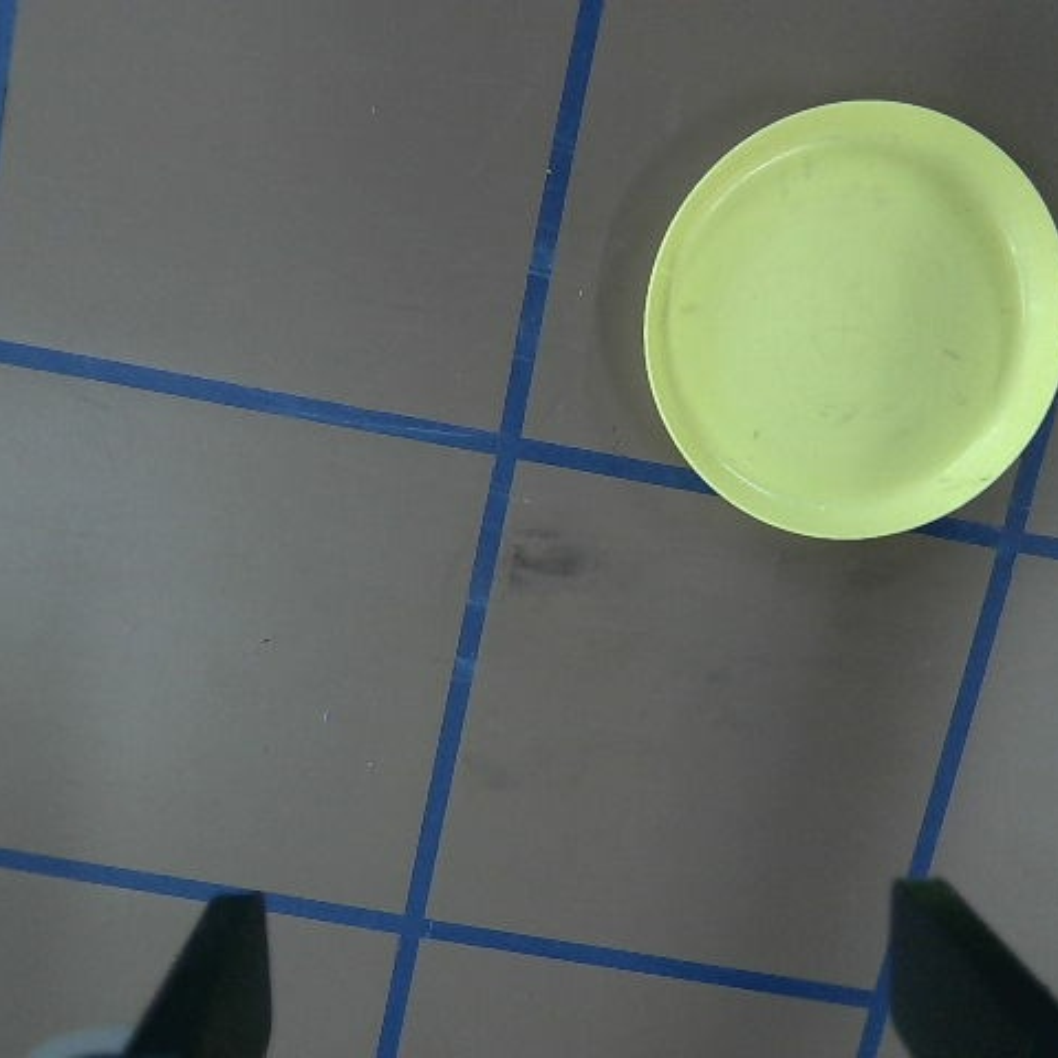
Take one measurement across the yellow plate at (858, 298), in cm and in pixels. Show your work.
Physical size ≈ 18.5 cm
Edges: (858, 102), (858, 536)
Size in the image = 536 − 102 = 434 px
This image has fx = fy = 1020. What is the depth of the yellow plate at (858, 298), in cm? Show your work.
Depth = focal length × physical size / size in the image = 1020 × 18.5 / 434 = 43.5 cm
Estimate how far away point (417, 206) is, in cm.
44.3
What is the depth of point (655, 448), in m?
0.463
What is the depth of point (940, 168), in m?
0.434
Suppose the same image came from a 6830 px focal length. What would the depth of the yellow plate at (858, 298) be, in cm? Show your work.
Depth = focal length × physical size / size in the image = 6830 × 18.5 / 434 = 291.1 cm
